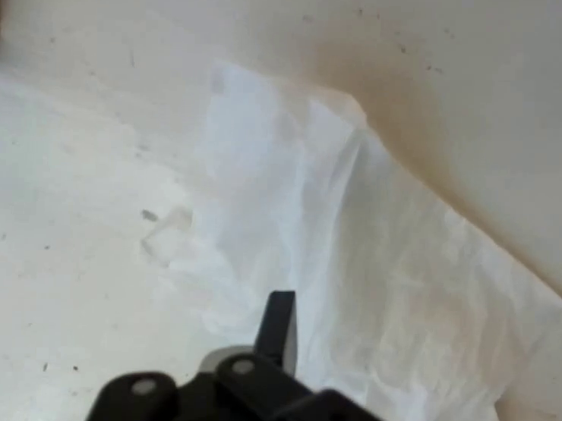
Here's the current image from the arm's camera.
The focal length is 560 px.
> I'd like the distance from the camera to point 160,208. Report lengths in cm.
It's roughly 20.5 centimeters from the lens.
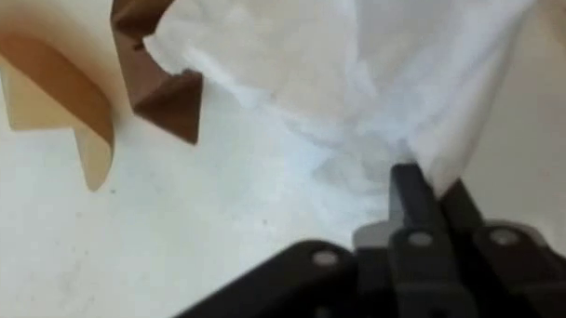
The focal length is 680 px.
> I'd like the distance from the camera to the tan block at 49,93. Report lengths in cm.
It's roughly 23.2 centimeters from the lens.
